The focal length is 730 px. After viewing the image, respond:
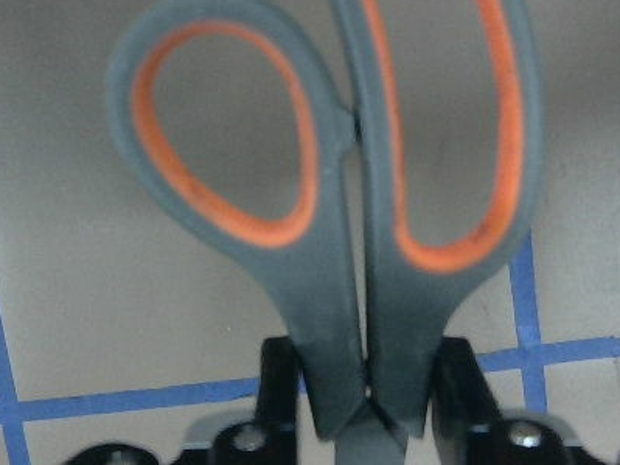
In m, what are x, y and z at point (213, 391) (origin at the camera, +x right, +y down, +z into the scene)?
(-0.044, 0.073, 0.340)

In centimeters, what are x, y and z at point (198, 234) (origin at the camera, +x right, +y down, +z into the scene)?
(-2.1, 0.0, 13.8)

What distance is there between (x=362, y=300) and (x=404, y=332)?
112mm

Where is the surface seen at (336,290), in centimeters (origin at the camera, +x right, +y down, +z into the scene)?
(0.5, 1.1, 13.9)

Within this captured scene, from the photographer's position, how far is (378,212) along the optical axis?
0.136 metres

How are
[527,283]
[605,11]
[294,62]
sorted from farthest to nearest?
[527,283] → [605,11] → [294,62]

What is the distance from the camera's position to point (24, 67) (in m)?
0.311

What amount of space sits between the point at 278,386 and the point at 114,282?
0.215m

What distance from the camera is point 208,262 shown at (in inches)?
12.88

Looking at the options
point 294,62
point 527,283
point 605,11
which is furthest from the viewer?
point 527,283

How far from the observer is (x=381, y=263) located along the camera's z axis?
138mm

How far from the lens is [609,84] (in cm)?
30.5

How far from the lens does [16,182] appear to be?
322mm

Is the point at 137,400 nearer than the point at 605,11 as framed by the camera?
No

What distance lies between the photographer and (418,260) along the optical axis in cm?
13.8

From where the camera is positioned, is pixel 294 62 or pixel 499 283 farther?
pixel 499 283

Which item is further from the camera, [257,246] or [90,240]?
[90,240]

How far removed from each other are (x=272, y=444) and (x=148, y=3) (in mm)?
240

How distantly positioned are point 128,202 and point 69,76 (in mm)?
60

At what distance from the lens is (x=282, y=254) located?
13.6 cm

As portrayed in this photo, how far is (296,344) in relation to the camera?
144 mm

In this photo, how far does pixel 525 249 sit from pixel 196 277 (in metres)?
0.147
